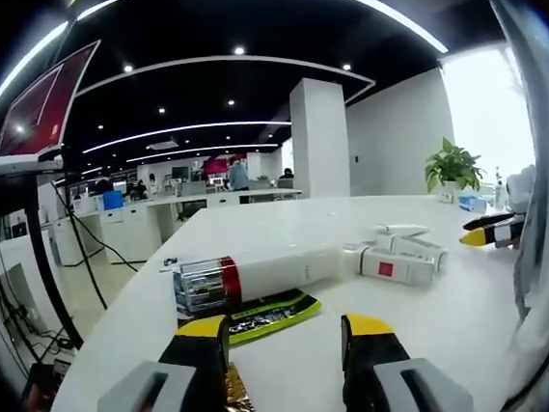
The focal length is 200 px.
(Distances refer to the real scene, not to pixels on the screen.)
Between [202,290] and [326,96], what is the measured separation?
3380 millimetres

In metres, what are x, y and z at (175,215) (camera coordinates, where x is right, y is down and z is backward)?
(-1.699, 0.137, -3.196)

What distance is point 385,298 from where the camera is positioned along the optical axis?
0.548 ft

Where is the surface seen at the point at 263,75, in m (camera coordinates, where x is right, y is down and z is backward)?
(-0.197, -2.191, -2.917)

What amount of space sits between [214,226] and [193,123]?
4.717 metres

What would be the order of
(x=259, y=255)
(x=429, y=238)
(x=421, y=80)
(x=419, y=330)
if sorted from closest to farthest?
1. (x=419, y=330)
2. (x=259, y=255)
3. (x=429, y=238)
4. (x=421, y=80)

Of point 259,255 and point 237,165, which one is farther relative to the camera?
point 237,165

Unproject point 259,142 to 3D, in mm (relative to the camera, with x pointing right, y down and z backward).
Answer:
(-415, -1695, -5240)

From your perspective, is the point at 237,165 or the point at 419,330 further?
the point at 237,165

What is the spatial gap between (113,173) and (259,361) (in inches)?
259.43

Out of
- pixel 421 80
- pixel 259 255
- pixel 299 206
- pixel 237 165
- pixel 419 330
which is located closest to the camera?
pixel 419 330

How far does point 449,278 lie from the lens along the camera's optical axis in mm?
173

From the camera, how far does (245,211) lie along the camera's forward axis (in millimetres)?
854

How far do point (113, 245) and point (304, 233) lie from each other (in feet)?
9.064

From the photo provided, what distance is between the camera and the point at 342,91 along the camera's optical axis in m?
2.889

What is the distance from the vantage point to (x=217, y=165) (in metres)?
4.988

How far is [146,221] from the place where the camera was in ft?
7.097

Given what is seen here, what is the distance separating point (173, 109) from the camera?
3625 mm

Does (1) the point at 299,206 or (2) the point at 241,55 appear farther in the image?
(2) the point at 241,55

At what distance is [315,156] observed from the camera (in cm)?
292.1

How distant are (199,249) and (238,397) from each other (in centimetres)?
32.5

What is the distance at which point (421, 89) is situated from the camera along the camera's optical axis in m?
1.966

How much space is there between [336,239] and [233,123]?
4.965 meters
